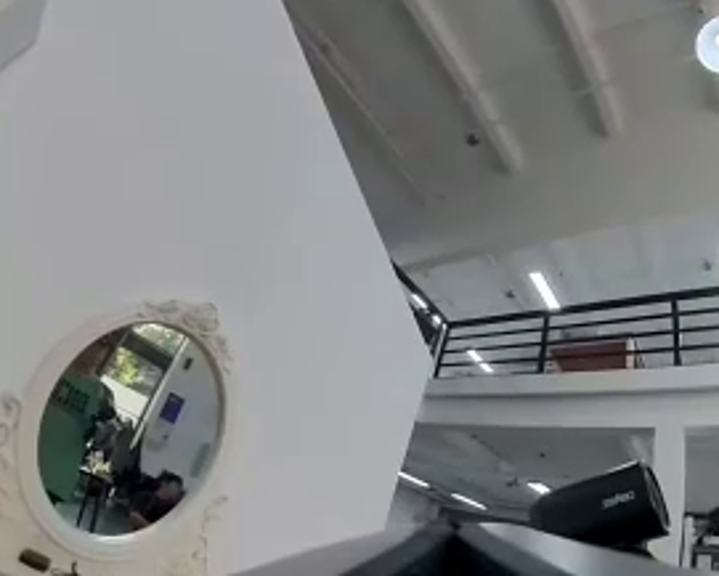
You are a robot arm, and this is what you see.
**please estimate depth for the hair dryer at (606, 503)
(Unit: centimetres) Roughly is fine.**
26 centimeters

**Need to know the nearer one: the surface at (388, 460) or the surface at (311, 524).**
the surface at (311, 524)

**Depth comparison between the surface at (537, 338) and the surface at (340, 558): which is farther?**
the surface at (537, 338)

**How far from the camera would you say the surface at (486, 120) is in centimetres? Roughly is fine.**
507 centimeters

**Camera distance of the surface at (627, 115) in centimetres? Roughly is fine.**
425 centimeters

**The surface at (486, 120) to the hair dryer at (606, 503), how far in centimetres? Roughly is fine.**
560 centimeters

